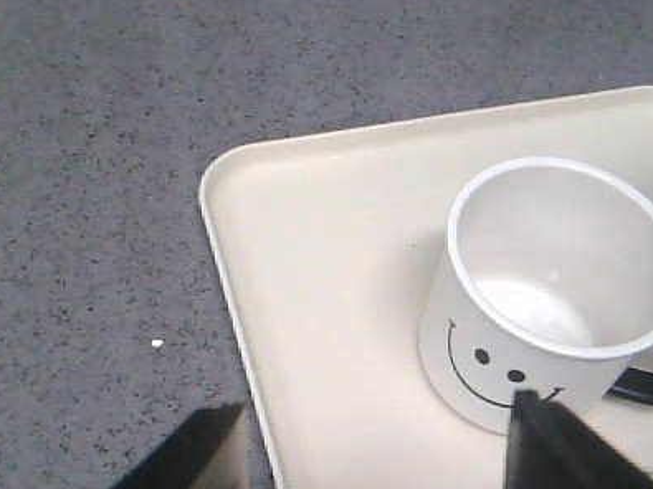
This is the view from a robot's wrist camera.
the point at (471, 22) or the point at (253, 246) in front:
The point at (253, 246).
depth of the point at (90, 428):
33.7 centimeters.
camera depth of the point at (240, 478):
11.3 centimeters.
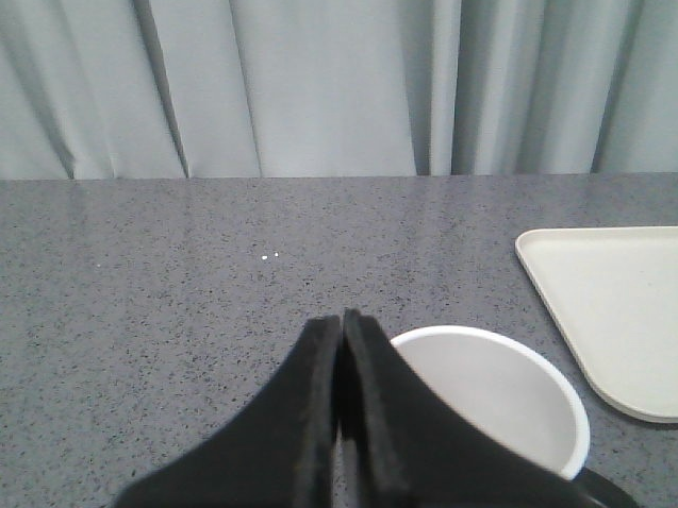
the point at (25, 71) or the point at (351, 415) in front:
The point at (351, 415).
depth of the point at (534, 375):
24.7 centimeters.
camera depth of the point at (284, 151):
61.9 centimeters.
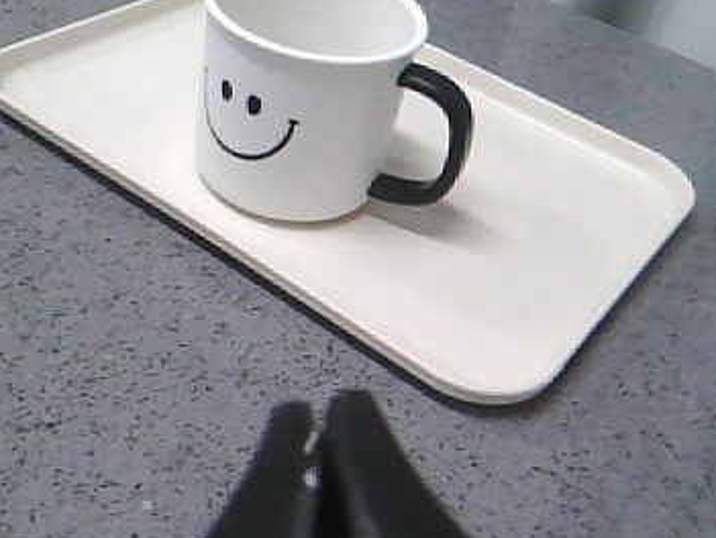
the point at (170, 56) or the point at (406, 380) in front:
The point at (406, 380).
depth of the point at (678, 147):
55.5 centimeters.
camera depth of the point at (588, 70):
60.9 centimeters.
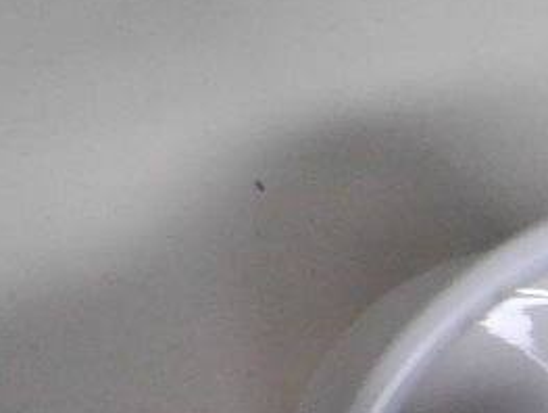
depth of the point at (484, 82):
20.9 centimeters.
camera depth of the point at (61, 366):
18.4 centimeters.
